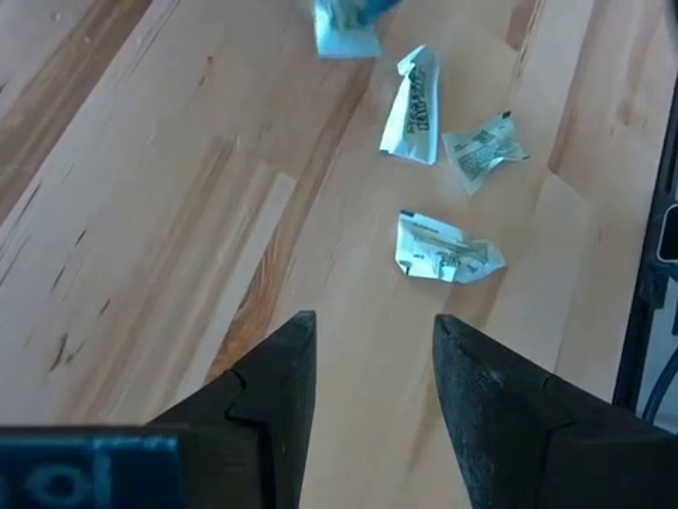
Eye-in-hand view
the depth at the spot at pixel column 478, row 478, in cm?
Around 8.1 cm.
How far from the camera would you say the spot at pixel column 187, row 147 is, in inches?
About 7.4 in.
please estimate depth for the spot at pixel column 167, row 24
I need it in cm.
About 19.2 cm from the camera.
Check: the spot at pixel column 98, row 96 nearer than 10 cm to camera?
No.
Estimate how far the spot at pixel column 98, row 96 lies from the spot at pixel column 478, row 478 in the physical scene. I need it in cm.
Roughly 18.3 cm in a straight line.
